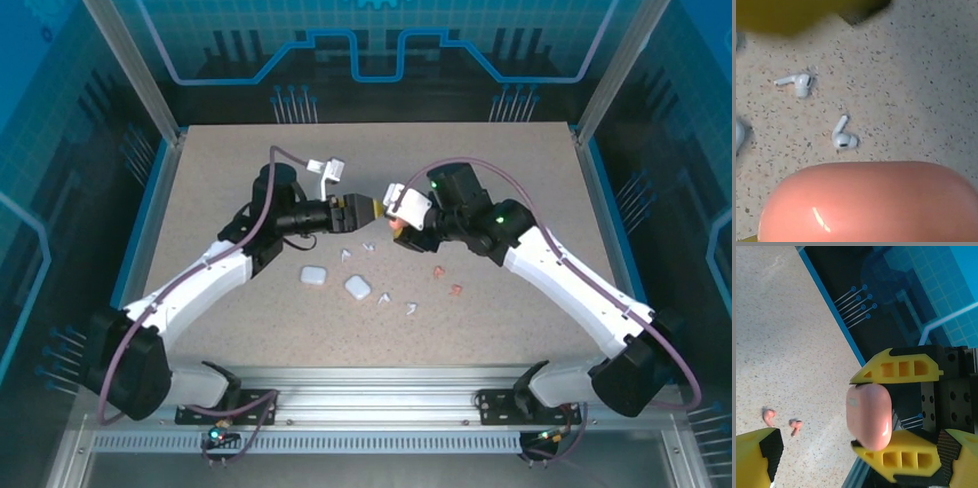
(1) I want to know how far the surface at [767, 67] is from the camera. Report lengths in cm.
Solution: Looking through the camera, the surface at [767, 67] is about 34.7 cm away.
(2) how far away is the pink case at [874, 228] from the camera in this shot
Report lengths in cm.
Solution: As far as I can tell, the pink case at [874, 228] is 6.2 cm from the camera.
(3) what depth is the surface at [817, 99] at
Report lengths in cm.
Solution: From the viewpoint of this photo, the surface at [817, 99] is 35.3 cm away.
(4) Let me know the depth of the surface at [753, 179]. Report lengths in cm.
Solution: In camera coordinates, the surface at [753, 179] has a depth of 31.8 cm.
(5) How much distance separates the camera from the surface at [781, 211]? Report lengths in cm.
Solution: From the viewpoint of this photo, the surface at [781, 211] is 6.7 cm away.
